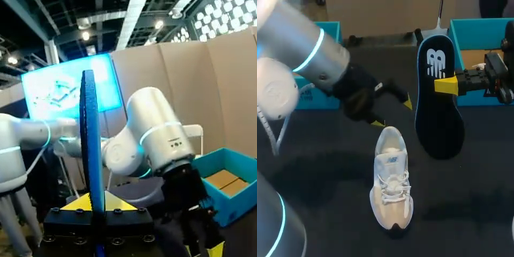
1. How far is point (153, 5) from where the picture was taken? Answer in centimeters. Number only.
482
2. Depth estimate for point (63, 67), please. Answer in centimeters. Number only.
166
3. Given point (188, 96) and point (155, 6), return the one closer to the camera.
point (188, 96)
